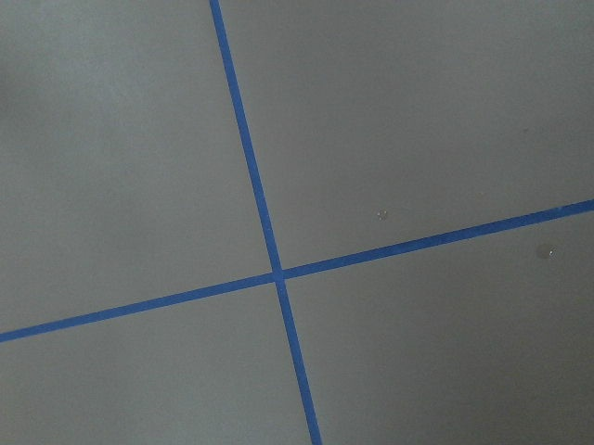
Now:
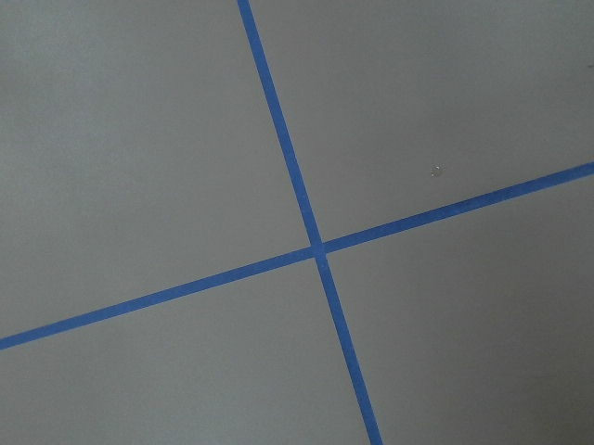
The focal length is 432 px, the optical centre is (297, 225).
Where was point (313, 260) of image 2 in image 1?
[273, 284]
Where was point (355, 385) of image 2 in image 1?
[303, 394]
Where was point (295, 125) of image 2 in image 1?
[265, 167]
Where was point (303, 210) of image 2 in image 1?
[268, 241]
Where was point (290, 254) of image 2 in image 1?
[254, 278]
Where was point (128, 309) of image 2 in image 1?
[118, 314]
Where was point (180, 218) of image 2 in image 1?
[165, 240]
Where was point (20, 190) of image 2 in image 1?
[37, 207]
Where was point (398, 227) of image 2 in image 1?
[347, 261]
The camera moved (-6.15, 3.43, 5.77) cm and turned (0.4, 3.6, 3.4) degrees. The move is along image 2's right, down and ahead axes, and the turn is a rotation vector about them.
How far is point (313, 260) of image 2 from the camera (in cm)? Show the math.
Match in image 1: (273, 284)
Lens distortion: small
Without the rotation = (273, 284) rotated by (-0.4, -3.6, -3.4) degrees = (249, 290)
Parallax in x = 249 - 313 = -64 px
Pixels from centre = 249 - 297 = -48 px
Depth = (focal length · move right - pixels from centre · move ahead) / parallax = (432 · (-6.15) - (-48) · 5.77) / (-64) = (-2656.8 - (-276.96)) / (-64) = -2379.84 / (-64) = 37.2 cm
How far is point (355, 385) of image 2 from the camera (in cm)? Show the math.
Match in image 1: (303, 394)
Lens distortion: small
Without the rotation = (303, 394) rotated by (-0.4, -3.6, -3.4) degrees = (286, 398)
Parallax in x = 286 - 355 = -69 px
Pixels from centre = 286 - 297 = -11 px
Depth = (focal length · move right - pixels from centre · move ahead) / parallax = (432 · (-6.15) - (-11) · 5.77) / (-69) = (-2656.8 - (-63.47)) / (-69) = -2593.33 / (-69) = 37.6 cm
